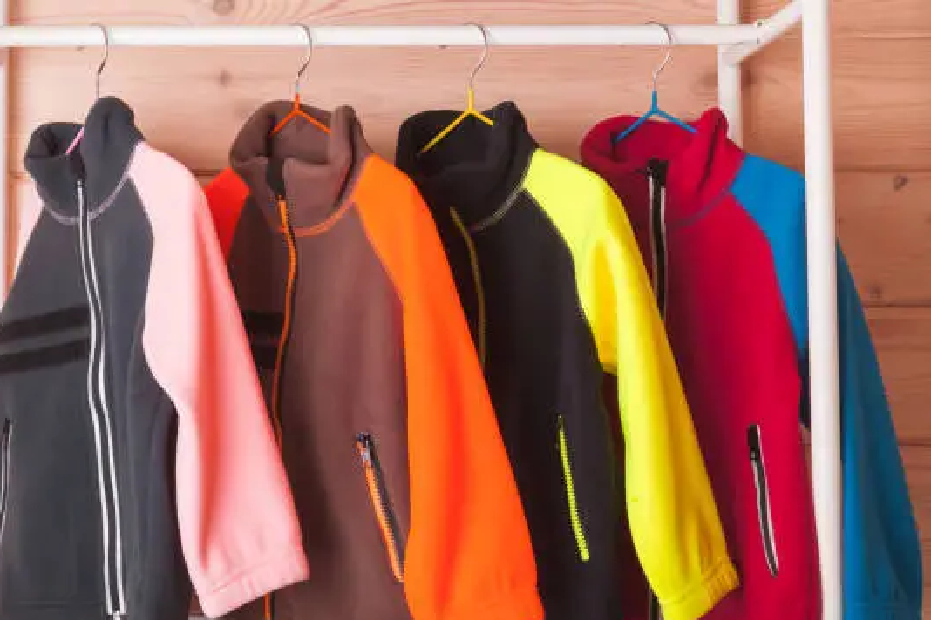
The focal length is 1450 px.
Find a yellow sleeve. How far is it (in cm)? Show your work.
Pixel: (644, 396)
Opposite edges: (574, 166), (706, 612)
Size in the image = sqrt((706 - 574)^2 + (612 - 166)^2) = 465 px
True size: about 36.4 cm
Depth = focal length * true size / size in the image = 1450 * 36.4 / 465 = 113.5 cm
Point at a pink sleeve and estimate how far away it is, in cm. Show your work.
Pixel: (211, 404)
Opposite edges: (156, 150), (253, 596)
Size in the image = sqrt((253 - 156)^2 + (596 - 150)^2) = 456 px
True size: about 35.4 cm
Depth = focal length * true size / size in the image = 1450 * 35.4 / 456 = 112.6 cm
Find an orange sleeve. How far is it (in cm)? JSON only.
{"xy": [447, 443], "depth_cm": 111.7}
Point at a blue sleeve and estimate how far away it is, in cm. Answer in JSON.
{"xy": [862, 425], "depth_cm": 118.2}
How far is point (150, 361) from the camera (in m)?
1.128
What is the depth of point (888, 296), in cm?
141.4
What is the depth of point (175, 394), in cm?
111.6
